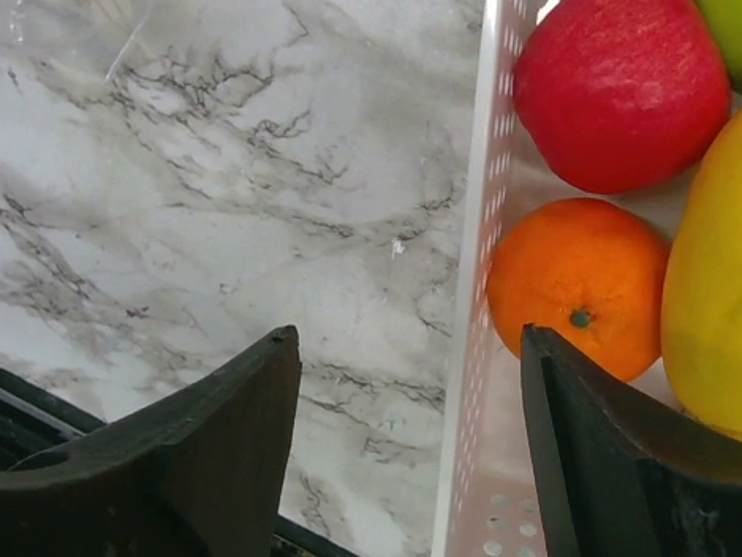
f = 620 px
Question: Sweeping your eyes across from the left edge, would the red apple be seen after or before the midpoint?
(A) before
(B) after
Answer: B

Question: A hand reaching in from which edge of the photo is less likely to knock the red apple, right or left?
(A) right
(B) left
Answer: B

